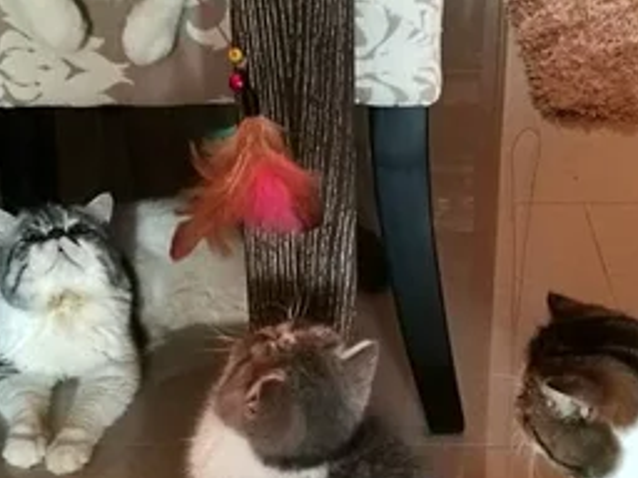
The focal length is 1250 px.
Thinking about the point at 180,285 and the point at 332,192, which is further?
the point at 180,285

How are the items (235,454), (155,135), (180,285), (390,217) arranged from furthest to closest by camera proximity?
(155,135) > (180,285) > (390,217) > (235,454)

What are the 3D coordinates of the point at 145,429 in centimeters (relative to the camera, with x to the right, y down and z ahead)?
(-22, 24, 158)

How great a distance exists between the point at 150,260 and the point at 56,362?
0.71 feet

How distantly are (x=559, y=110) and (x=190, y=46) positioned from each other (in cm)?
132

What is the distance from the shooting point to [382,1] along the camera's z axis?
126 centimetres

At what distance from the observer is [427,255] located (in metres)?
1.43

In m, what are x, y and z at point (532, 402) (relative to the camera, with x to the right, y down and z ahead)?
(0.19, 0.15, 1.12)

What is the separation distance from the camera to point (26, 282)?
157 centimetres

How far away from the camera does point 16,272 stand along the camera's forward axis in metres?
1.57

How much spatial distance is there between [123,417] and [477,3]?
1.92 metres

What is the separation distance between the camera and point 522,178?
7.28ft

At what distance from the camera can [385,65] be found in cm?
130

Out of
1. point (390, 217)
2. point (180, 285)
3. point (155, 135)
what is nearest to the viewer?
point (390, 217)

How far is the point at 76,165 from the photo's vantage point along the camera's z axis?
237 centimetres

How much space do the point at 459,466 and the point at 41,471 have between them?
0.50 meters

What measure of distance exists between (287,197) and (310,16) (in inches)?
7.0

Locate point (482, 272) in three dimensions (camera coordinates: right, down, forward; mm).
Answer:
(250, 52, 1900)

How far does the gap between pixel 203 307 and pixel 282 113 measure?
64cm

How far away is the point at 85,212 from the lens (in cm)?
166

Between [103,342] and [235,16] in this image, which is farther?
[103,342]

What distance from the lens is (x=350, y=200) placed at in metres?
1.25

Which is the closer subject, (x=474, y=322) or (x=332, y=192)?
(x=332, y=192)
